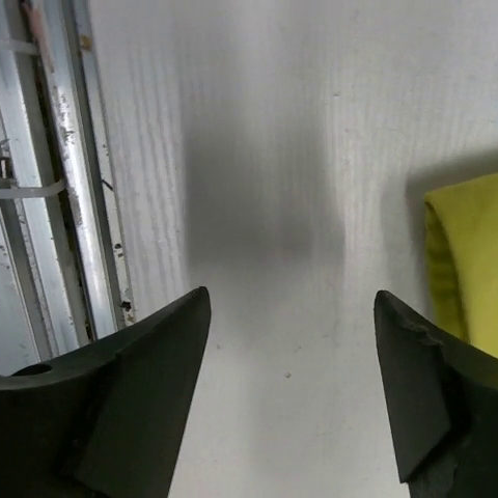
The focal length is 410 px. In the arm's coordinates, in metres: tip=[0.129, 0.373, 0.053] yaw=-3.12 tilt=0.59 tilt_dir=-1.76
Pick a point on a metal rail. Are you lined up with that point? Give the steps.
Metal rail: pixel (59, 209)
Where the gripper would land: (283, 267)
Error right in the picture ~ -0.091 m
Error up in the picture ~ 0.029 m
Picture right, in the arm's axes = (cos(yaw), sin(yaw)) = (cos(-3.12), sin(-3.12)) = (-1.000, -0.022)
Picture up, in the arm's axes = (-sin(yaw), cos(yaw)) = (0.022, -1.000)
Move = error right * picture right + error up * picture up = -0.091 * (-1.000, -0.022) + 0.029 * (0.022, -1.000) = (0.092, -0.027) m
Target = tip + move = (0.129, 0.373) + (0.092, -0.027) = (0.221, 0.346) m
Length of the move = sqrt(0.092**2 + (-0.027)**2) = 0.096 m
Lined up (within 0.02 m)? 0.096 >= 0.02, so no
